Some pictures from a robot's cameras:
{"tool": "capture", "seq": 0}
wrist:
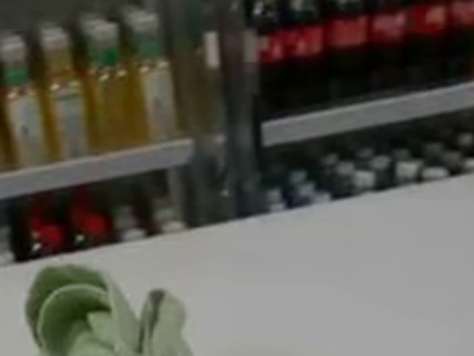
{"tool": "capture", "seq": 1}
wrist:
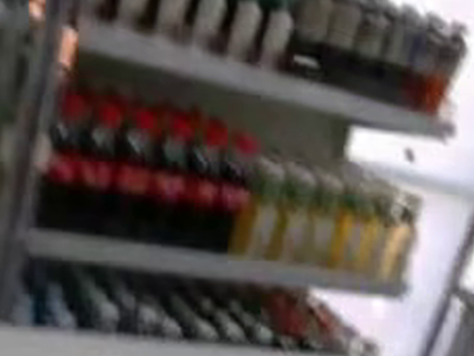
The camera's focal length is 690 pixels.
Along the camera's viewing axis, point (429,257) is 2557 mm out.
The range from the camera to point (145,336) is 1261 mm.
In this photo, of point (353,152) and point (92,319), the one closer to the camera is point (92,319).
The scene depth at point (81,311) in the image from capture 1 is 1266 mm.
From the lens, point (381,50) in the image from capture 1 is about 1461 mm away.
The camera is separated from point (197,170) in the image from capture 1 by 1282 mm.
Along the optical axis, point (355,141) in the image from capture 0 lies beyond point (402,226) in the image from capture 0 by 878 mm.
